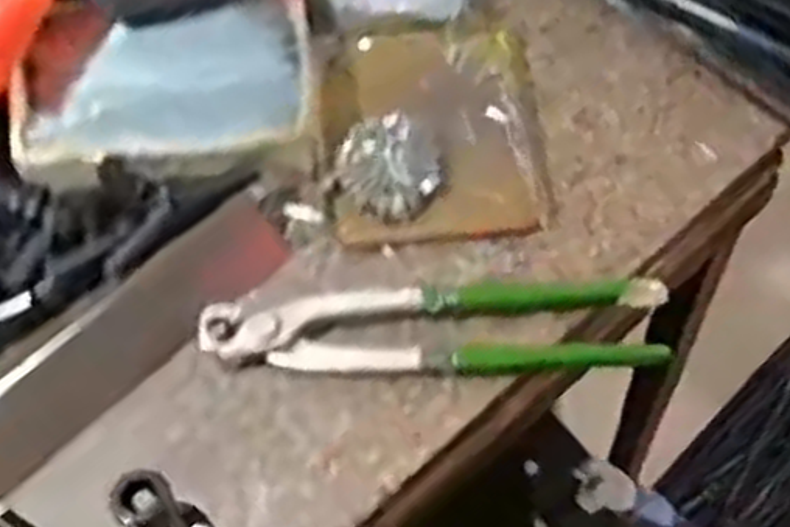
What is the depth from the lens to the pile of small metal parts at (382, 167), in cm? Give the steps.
Edges: (390, 112), (390, 224)
True size parallel to the image plane ≈ 5.2 cm
Size in the image = 224 - 112 = 112 px
Focal length ≈ 1120 px
Depth = focal length * true size / size in the image = 1120 * 5.2 / 112 = 52.0 cm
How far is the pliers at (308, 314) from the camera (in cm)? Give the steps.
Edges: (199, 314), (663, 302)
True size parallel to the image plane ≈ 20.2 cm
Size in the image = sqrt((663 - 199)^2 + (314 - 302)^2) = 464 px
Depth = focal length * true size / size in the image = 1120 * 20.2 / 464 = 48.8 cm
